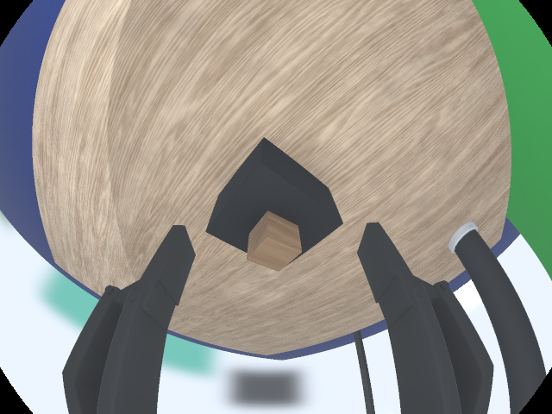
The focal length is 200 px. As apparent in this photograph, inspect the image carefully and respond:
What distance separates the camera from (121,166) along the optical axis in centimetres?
21.6

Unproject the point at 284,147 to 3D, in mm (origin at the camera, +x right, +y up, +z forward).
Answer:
(9, 66, 214)

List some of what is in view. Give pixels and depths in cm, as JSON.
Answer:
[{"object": "box", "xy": [275, 196], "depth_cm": 17.0}, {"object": "block", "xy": [273, 242], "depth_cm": 15.5}]

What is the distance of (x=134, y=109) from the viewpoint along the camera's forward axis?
0.564 ft

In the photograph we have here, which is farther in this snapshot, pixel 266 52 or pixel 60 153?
pixel 60 153

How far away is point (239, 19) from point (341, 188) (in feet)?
0.755

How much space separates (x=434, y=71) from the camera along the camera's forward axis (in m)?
0.143

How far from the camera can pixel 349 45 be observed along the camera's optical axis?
14.2cm

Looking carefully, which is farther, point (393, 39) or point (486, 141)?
point (486, 141)

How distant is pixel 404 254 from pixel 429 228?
0.075m

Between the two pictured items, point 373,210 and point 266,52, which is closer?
point 266,52

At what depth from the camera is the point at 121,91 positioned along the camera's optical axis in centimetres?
15.6

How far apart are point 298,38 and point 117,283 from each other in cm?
69.1

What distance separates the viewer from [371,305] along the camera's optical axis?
0.499 metres

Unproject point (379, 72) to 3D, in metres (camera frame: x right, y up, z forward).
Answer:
(0.109, 0.143, 0.157)

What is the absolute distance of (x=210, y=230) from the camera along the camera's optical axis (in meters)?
0.195

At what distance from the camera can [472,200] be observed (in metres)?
0.263

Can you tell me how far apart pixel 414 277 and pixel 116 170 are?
33.7 centimetres
